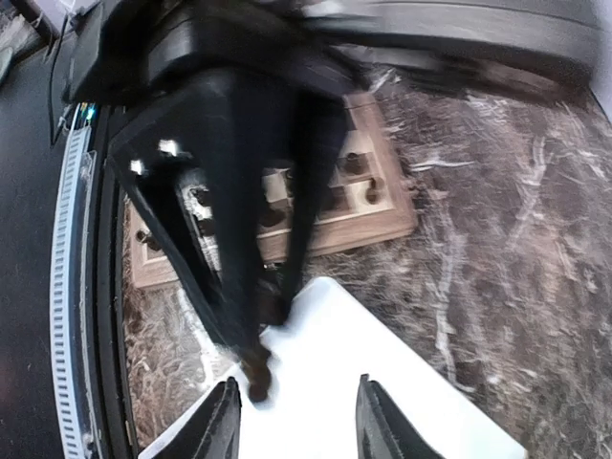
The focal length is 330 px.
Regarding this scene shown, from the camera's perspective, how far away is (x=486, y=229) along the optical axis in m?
0.304

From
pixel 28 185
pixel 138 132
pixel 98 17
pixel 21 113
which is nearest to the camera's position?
pixel 98 17

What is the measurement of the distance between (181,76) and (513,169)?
377 mm

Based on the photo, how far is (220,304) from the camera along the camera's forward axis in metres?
0.097

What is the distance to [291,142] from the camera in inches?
4.18

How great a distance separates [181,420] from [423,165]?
0.364 m

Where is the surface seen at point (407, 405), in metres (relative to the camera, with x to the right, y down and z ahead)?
(0.102, 0.162, 0.261)

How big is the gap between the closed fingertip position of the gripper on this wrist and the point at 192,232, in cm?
6.2

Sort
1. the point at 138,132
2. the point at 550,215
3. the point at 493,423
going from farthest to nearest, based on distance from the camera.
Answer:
the point at 550,215 > the point at 493,423 > the point at 138,132

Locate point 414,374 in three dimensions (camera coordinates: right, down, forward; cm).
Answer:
(10.8, 13.2, 26.9)

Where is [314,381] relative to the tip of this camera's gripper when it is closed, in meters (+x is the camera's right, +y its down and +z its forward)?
(0.015, 0.086, 0.186)

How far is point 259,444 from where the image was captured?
26.6 cm

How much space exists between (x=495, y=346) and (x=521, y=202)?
0.160 m

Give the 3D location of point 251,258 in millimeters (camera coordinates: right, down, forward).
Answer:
(-11, 7, 82)

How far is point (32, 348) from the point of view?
0.319 m

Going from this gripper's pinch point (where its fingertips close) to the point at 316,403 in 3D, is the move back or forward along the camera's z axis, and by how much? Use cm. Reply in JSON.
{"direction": "forward", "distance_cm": 18.0}

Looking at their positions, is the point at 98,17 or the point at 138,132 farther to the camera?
the point at 138,132

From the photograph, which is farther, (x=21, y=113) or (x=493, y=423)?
(x=21, y=113)

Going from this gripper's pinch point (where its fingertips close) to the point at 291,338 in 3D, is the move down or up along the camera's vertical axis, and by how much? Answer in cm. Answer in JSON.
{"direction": "down", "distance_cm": 4.8}

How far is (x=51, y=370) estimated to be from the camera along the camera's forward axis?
1.011ft

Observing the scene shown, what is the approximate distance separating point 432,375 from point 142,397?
0.969 feet

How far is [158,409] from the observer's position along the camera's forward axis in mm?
288

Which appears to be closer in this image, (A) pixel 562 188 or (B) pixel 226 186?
(B) pixel 226 186

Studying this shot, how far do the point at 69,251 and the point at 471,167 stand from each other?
499mm

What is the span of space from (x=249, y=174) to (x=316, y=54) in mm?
45

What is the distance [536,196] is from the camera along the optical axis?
305mm

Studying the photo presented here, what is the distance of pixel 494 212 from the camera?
0.307 metres
